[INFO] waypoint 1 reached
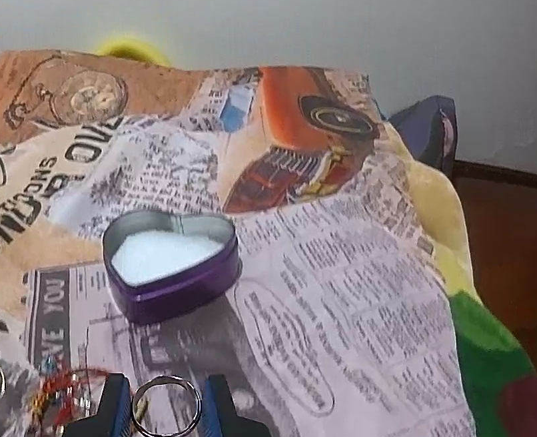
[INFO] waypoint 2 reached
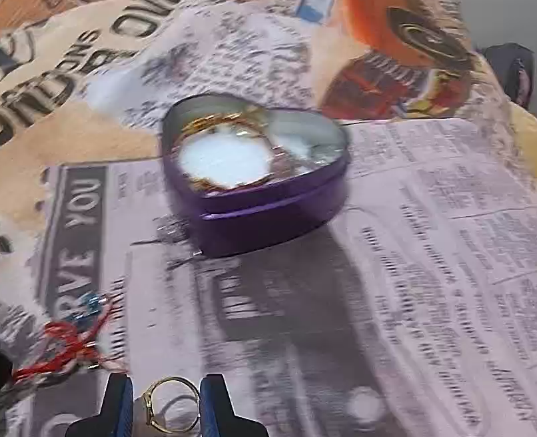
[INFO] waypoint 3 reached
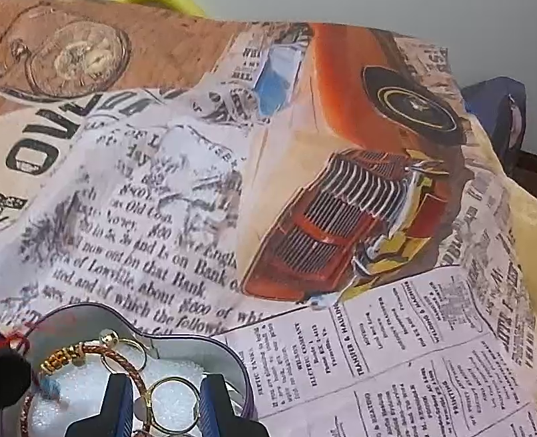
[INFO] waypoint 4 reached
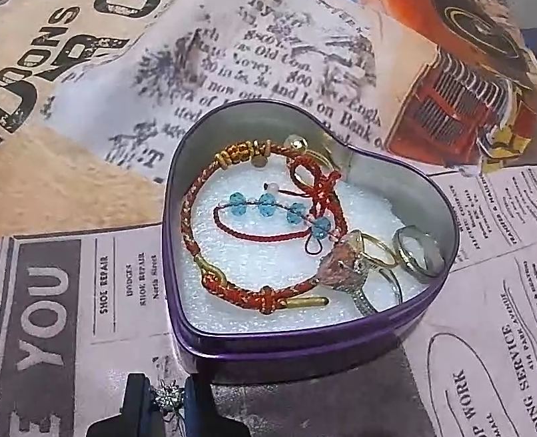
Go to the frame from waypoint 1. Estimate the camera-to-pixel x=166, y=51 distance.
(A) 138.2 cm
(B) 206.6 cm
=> (A)
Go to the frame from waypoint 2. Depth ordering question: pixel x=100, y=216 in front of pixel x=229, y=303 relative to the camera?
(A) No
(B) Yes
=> (A)
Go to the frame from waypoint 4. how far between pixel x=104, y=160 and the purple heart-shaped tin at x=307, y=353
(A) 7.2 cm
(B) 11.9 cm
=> (B)
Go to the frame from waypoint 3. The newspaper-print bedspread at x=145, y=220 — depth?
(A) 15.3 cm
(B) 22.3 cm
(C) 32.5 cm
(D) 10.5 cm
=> (B)
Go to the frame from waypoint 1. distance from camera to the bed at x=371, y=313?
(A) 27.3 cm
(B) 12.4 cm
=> (A)
